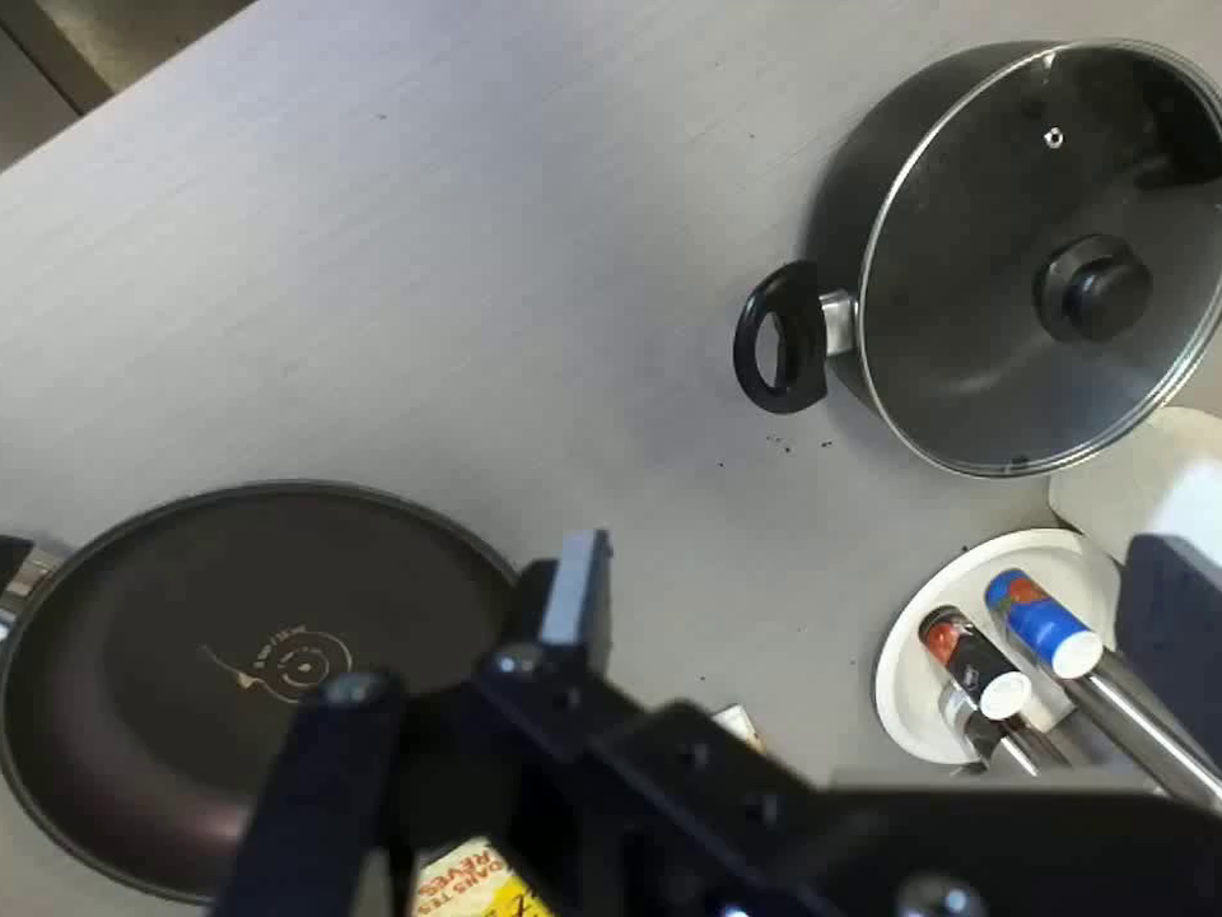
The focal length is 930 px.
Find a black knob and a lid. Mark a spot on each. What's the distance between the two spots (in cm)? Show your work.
Black knob: at (1095, 288), depth ~ 48.8 cm
Lid: at (1055, 252), depth ~ 51.0 cm
Gap in the image plane ~ 2.6 cm
Depth gap = 51.0 - 48.8 = 2.2 cm
Total distance = sqrt(gap in the image plane**2 + depth gap**2) = sqrt(2.6**2 + 2.2**2) = 3.4 cm
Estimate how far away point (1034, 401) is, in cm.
60.4
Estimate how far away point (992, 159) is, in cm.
50.5
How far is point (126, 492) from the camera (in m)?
0.535
